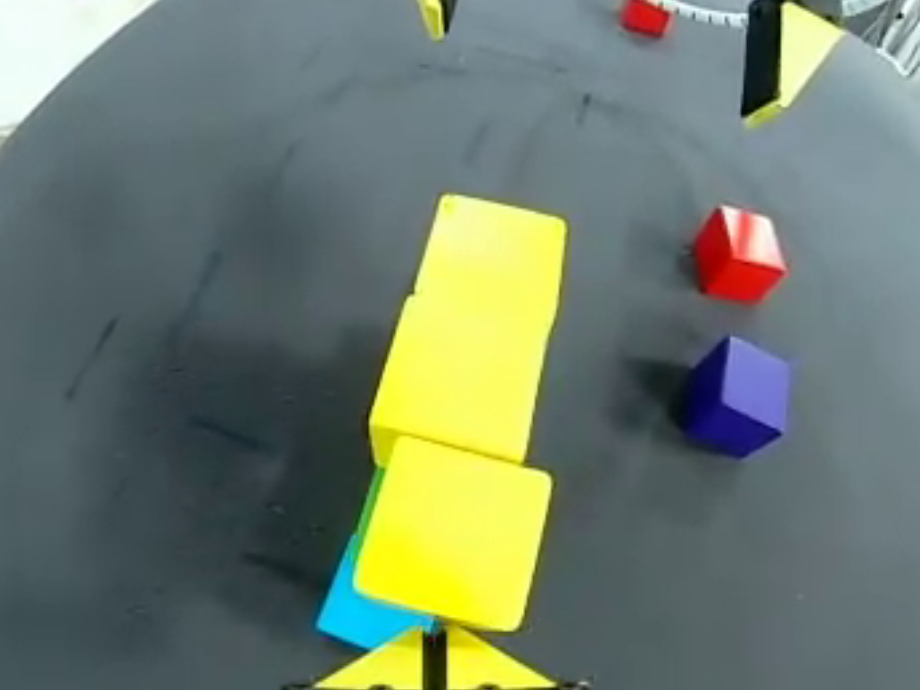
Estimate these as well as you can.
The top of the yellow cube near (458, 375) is 0.089 metres above the tabletop.
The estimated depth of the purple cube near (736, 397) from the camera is 0.181 metres.
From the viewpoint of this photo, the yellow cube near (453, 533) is 0.100 metres away.
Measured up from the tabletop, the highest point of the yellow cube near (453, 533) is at 0.090 metres.
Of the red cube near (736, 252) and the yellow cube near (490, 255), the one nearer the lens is the yellow cube.
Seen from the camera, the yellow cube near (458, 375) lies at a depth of 0.113 metres.
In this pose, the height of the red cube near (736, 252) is 0.031 metres.
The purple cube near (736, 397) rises 0.031 metres from the tabletop.
